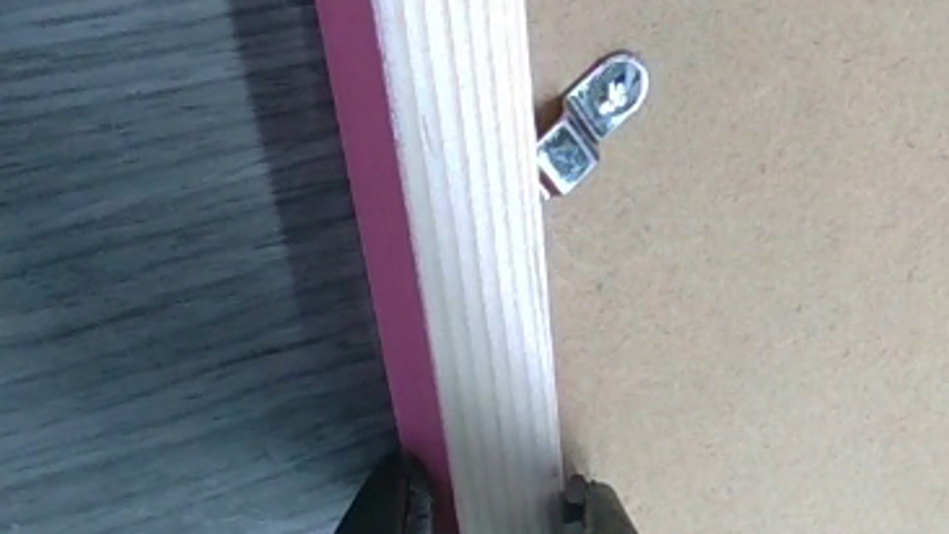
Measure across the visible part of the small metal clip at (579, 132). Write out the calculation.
Physical size: about 1.8 cm
Edges: (544, 181), (633, 57)
Size in pixels = sqrt((633 - 544)^2 + (181 - 57)^2) = 153 px
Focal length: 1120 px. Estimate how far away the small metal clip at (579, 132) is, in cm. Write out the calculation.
Depth = focal length * physical size / size in pixels = 1120 * 1.8 / 153 = 13.2 cm
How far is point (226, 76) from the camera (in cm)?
11.2
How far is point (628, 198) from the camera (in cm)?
13.9
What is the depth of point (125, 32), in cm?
10.6
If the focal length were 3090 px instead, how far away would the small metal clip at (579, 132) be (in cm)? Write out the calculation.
Depth = focal length * physical size / size in pixels = 3090 * 1.8 / 153 = 36.4 cm
